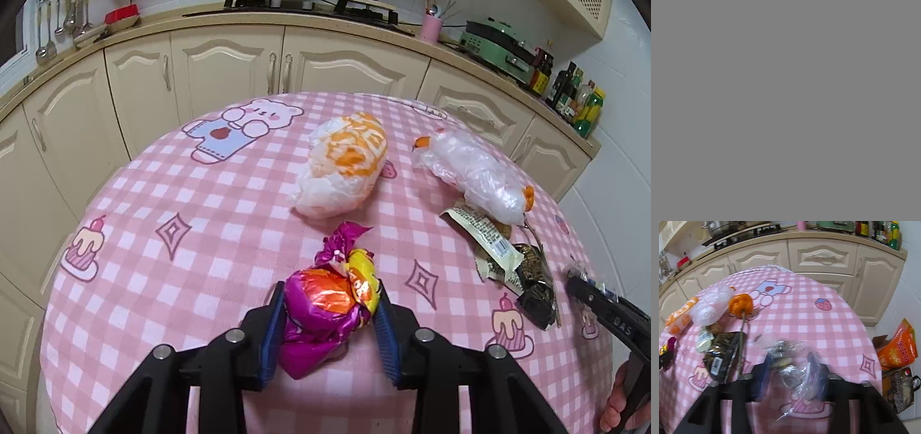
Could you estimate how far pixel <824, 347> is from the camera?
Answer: Approximately 0.134 meters.
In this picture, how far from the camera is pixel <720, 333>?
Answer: Approximately 0.151 meters.
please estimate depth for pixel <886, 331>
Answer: Approximately 0.743 meters.
